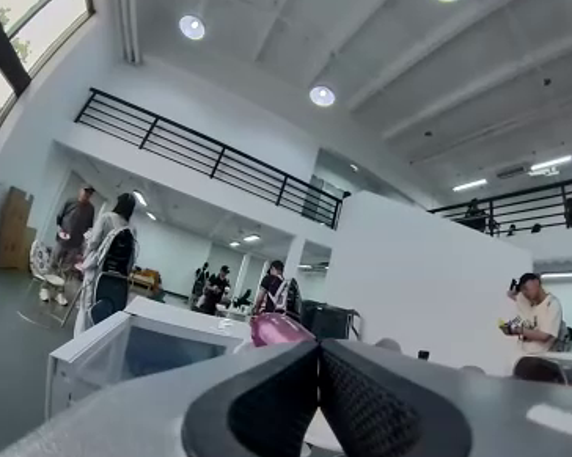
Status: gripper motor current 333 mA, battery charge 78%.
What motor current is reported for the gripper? The reported gripper motor current is 333 mA.
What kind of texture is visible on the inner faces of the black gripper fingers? The inner faces of the gripper fingers have a fine, raised, grid-like texture.
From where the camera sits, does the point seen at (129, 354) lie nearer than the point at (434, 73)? yep
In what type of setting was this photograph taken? The photograph was taken inside a spacious, high-ceilinged room with white walls and an upper level bordered by black railings.
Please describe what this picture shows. The picture shows a wide-angle view past two black gripper fingers, with a shiny pinkish-purple object just beyond them and several people standing or working in a large white room.
